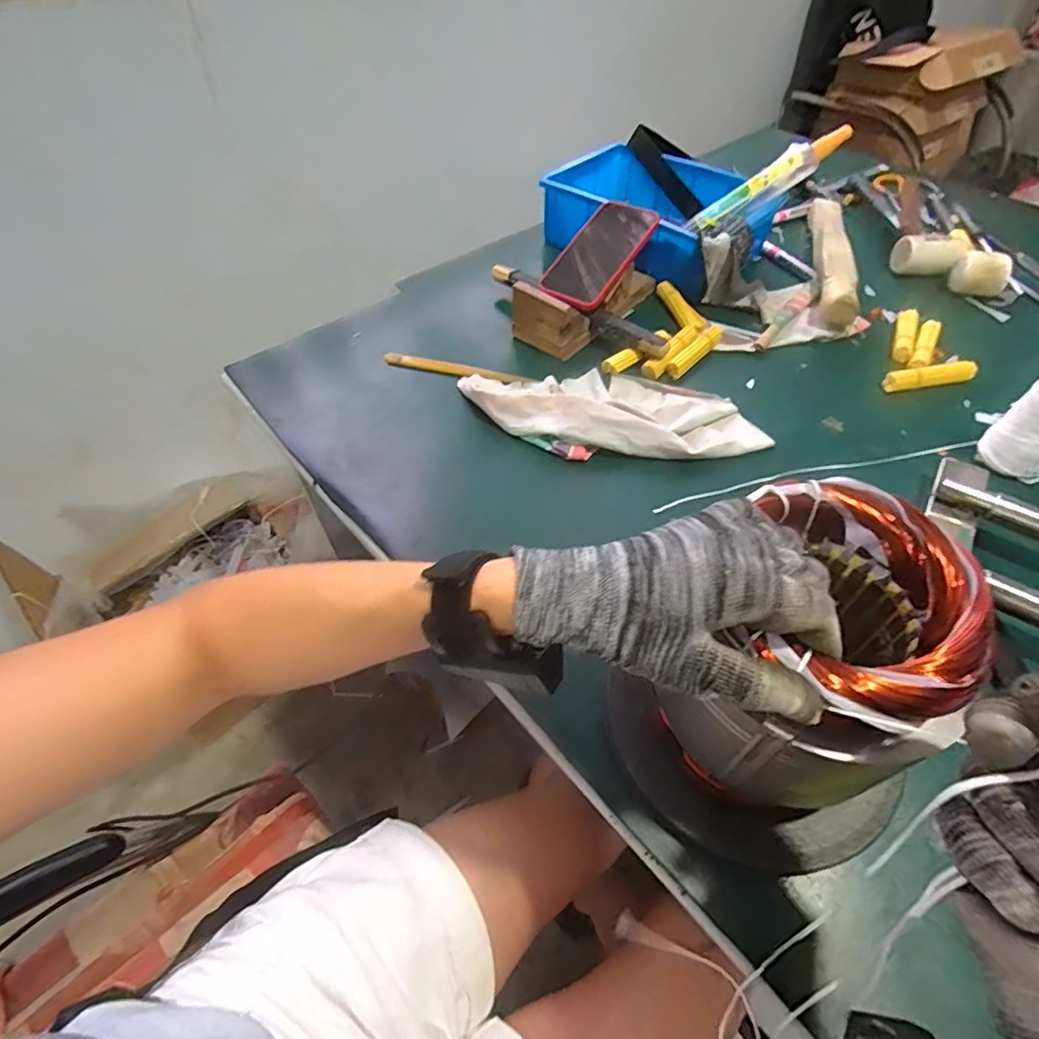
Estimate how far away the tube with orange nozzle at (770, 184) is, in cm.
73.4
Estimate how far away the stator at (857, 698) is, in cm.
32.0
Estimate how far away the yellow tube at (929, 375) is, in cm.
61.4
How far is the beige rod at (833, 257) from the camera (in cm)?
74.1
